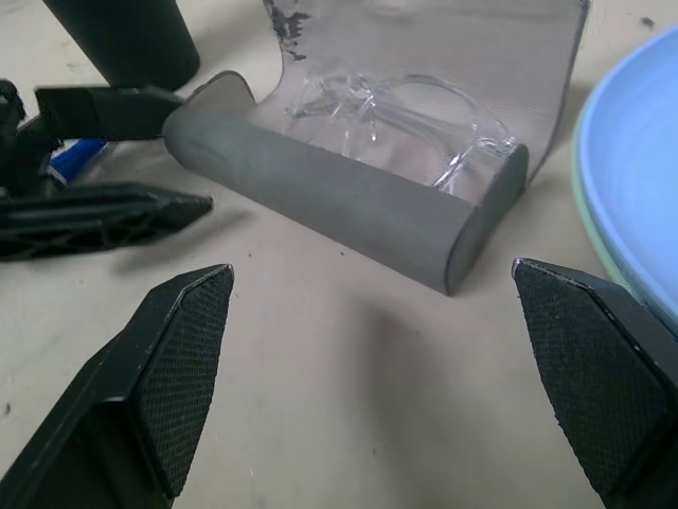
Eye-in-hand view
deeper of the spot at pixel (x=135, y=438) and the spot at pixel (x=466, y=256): The spot at pixel (x=466, y=256)
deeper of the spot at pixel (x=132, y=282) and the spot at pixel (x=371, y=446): The spot at pixel (x=132, y=282)
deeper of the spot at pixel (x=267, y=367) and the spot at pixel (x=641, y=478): The spot at pixel (x=267, y=367)
